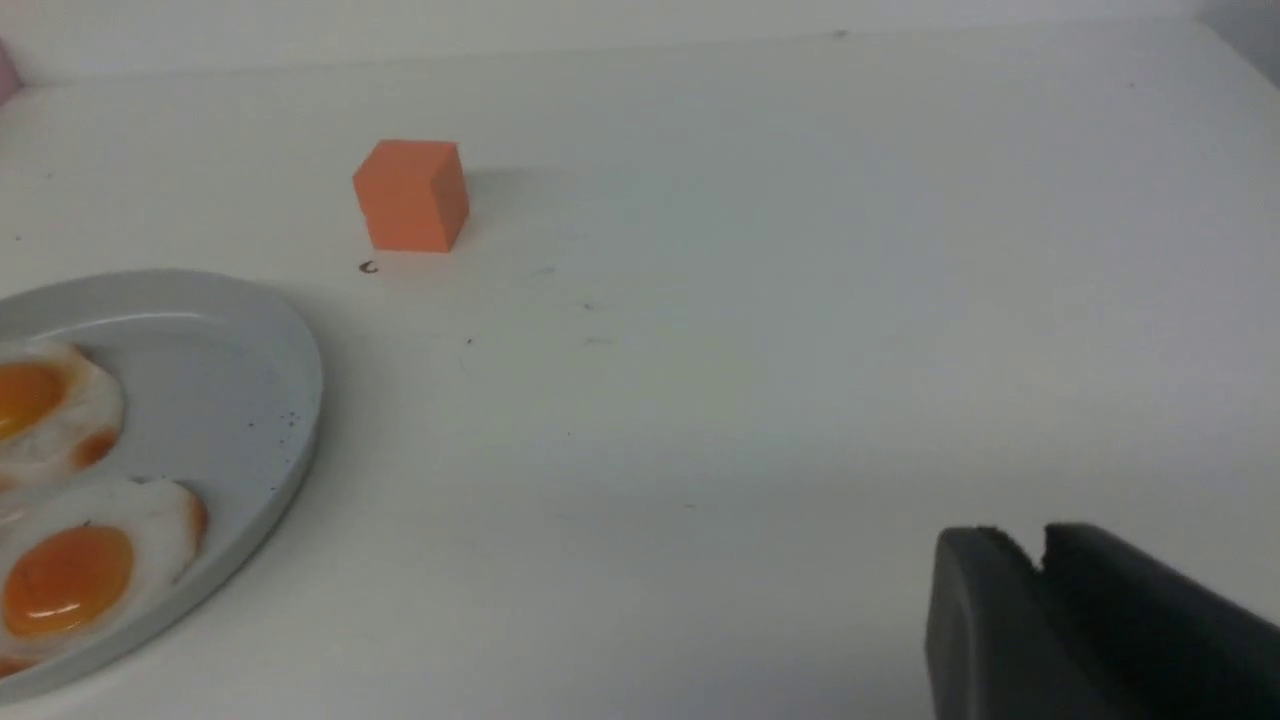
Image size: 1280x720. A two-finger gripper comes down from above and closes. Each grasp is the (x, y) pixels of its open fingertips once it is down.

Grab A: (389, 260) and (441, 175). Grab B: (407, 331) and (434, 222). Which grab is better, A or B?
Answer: A

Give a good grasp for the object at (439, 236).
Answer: [[342, 206], [506, 216]]

